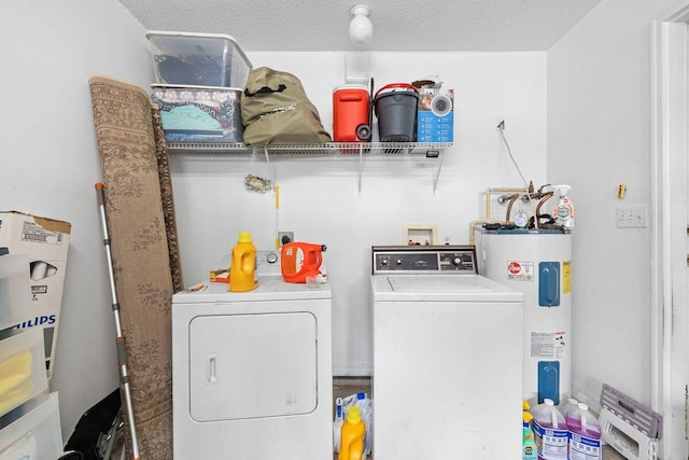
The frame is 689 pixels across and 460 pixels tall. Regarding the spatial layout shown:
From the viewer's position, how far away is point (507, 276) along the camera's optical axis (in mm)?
1652

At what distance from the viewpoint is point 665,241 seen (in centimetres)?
133

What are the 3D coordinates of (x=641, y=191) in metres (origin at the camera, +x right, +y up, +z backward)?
(1.57, 0.21, -1.44)

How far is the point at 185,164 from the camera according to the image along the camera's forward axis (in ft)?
6.80

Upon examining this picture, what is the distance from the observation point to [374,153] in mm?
2059

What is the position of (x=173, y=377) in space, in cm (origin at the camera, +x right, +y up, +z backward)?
(-75, -65, -119)

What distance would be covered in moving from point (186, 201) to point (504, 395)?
232 cm

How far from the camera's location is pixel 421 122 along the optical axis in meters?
1.72

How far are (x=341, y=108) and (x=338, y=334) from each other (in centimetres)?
164

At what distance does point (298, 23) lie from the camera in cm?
180

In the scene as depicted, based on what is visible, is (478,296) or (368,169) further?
(368,169)

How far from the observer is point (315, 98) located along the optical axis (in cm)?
210

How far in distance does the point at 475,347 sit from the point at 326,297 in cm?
70

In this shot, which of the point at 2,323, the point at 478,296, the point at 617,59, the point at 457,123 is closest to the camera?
the point at 2,323

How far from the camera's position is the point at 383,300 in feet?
4.05

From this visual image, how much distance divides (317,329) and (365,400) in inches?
27.7

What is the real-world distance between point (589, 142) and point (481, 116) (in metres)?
0.70

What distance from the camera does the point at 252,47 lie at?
2043 mm

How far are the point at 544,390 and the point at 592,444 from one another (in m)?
0.32

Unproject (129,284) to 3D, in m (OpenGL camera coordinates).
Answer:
(-1.09, -0.28, -1.37)

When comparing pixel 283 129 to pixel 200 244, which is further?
pixel 200 244

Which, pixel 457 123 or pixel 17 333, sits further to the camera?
pixel 457 123

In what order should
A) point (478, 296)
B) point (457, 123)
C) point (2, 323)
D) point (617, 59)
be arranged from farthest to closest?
point (457, 123)
point (617, 59)
point (478, 296)
point (2, 323)
